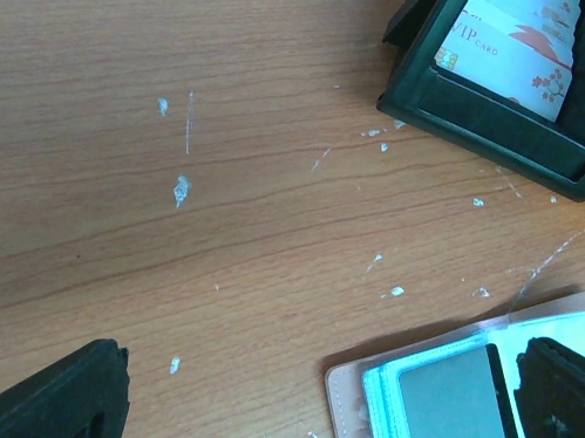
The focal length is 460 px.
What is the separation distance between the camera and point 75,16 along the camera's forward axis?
0.647 feet

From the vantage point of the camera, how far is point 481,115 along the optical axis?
195 mm

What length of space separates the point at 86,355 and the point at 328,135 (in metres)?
0.16

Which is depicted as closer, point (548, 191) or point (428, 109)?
point (428, 109)

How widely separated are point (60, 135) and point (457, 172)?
0.617 feet

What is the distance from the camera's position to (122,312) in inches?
7.21

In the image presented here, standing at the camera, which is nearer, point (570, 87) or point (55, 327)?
point (55, 327)

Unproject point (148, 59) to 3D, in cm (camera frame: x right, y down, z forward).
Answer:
(-6.4, -7.1, 20.3)

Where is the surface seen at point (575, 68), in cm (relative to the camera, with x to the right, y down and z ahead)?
(15.7, -8.3, 24.2)

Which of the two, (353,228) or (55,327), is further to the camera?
(353,228)

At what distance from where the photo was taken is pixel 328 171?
217 millimetres

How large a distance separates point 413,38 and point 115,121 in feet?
0.47

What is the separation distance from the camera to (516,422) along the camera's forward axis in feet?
0.68

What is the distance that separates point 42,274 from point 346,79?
0.16 metres

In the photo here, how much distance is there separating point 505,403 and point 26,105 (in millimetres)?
242

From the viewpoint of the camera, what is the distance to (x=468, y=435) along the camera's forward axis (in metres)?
0.20

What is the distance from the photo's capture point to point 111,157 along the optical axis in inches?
7.55

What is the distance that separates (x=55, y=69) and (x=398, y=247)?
0.17 metres

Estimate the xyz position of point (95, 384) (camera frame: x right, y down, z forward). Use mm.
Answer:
(-36, 30, 86)

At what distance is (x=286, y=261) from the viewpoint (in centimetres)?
20.4

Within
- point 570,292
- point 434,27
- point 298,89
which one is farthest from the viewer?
point 570,292

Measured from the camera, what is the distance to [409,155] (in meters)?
0.23

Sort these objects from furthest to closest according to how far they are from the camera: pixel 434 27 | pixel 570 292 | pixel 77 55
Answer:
pixel 570 292, pixel 77 55, pixel 434 27
